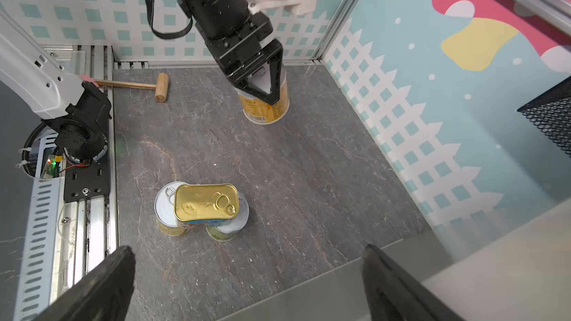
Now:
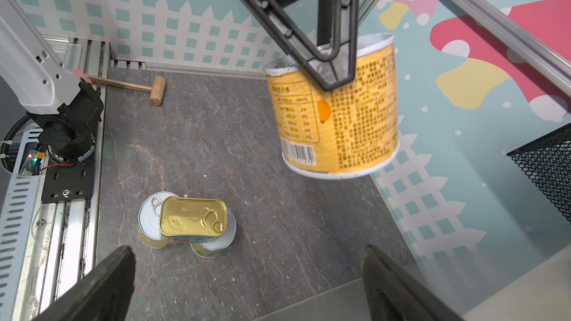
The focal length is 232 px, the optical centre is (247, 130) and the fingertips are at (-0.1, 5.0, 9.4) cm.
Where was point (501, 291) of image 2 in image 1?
[501, 239]
